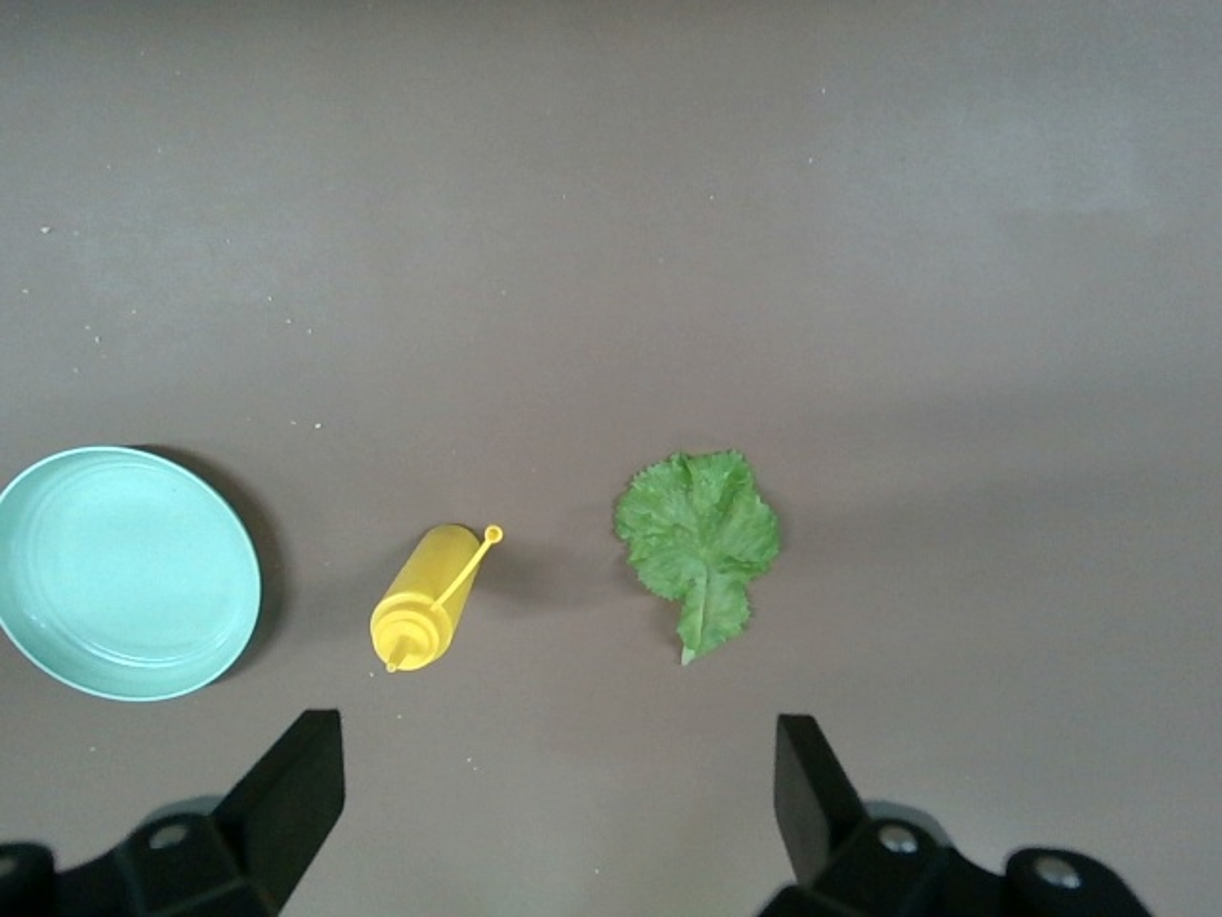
On a mirror-reversed display of this view, which side of the yellow squeeze bottle @ (413, 621) would the crinkled green lettuce leaf show up on, right or left? Answer: Left
To keep the yellow squeeze bottle @ (413, 621) in view, which half of the photo should you cover, the right or left? Answer: Right
Is the mint-green plate @ (128, 564) less or more of a hazard to an arm working on the right side of the view than to one on the left? Answer: Less
